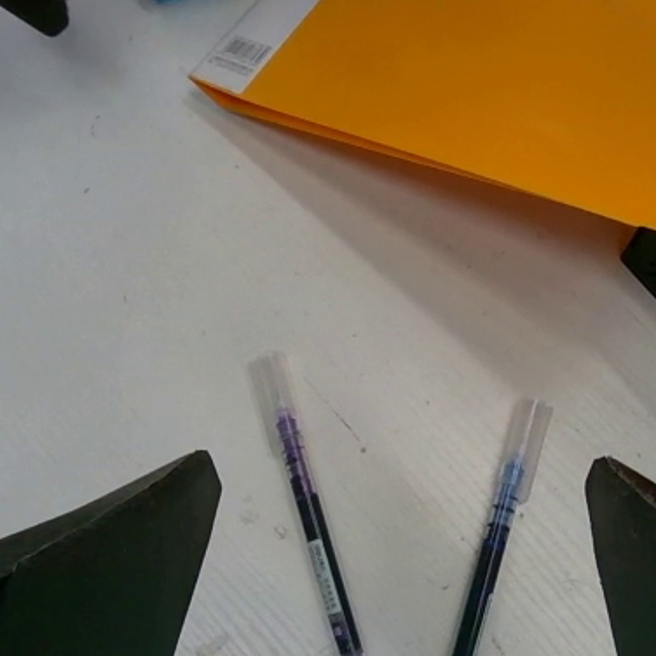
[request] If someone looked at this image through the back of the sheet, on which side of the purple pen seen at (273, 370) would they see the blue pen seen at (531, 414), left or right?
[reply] left
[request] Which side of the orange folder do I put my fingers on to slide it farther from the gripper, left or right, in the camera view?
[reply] left
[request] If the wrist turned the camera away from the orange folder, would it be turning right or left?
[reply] left
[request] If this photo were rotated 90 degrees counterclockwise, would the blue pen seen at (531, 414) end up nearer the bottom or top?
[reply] top
